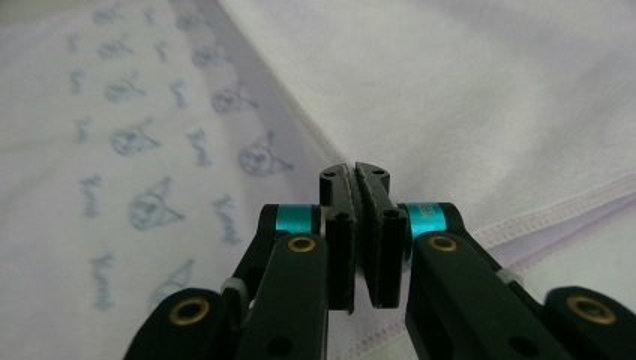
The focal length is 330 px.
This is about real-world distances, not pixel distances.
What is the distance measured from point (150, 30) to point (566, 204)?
28.7 cm

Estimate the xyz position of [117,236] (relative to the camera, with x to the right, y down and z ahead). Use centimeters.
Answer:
(-9.5, 2.7, 15.4)

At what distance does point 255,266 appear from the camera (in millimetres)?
74

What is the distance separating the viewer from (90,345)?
12.9 centimetres

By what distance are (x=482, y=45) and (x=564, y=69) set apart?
0.155ft

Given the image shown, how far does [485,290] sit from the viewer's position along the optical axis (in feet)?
0.186

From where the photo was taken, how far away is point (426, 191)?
152 mm

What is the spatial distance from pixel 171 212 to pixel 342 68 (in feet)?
0.423

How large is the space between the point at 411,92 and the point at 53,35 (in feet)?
0.935

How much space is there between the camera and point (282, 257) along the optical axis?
0.067 metres

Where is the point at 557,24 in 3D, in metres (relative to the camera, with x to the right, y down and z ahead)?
(0.153, -0.099, 0.207)

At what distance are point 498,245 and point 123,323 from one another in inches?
5.94

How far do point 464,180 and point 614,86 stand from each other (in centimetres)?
11.0

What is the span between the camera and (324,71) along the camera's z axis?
20.1 cm

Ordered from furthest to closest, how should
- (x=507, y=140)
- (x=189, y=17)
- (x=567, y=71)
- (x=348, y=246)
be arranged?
(x=189, y=17) > (x=567, y=71) > (x=507, y=140) > (x=348, y=246)

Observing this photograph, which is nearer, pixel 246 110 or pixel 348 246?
pixel 348 246

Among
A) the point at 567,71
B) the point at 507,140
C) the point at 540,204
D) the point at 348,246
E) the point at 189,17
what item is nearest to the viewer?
the point at 348,246

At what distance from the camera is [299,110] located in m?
0.185

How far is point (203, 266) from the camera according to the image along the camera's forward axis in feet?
0.462

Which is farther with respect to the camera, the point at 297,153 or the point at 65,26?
the point at 65,26

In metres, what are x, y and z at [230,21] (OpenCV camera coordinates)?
(-0.065, -0.117, 0.240)

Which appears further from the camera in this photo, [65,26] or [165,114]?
[65,26]

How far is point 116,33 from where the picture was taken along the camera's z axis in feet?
0.828
